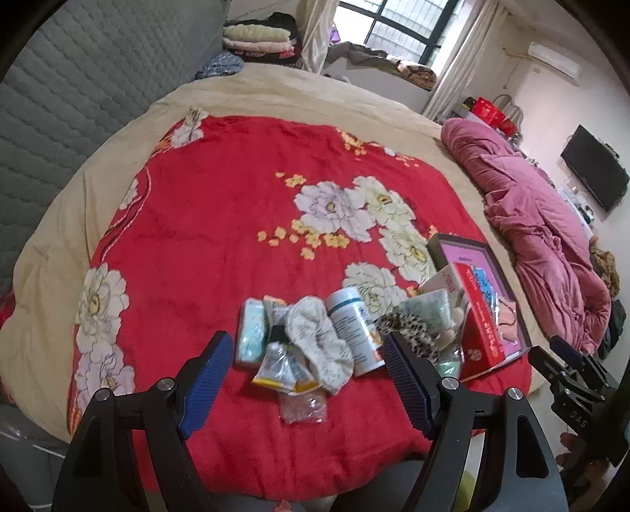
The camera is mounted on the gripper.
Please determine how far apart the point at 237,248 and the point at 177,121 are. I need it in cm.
Around 47.7 cm, point to point.
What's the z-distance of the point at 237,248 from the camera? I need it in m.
Approximately 0.339 m.
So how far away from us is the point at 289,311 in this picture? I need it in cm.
23.9 cm or so.
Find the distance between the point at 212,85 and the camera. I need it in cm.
About 74.8 cm from the camera.
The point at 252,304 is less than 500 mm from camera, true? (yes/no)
Yes.
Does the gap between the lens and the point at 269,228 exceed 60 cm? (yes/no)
No.
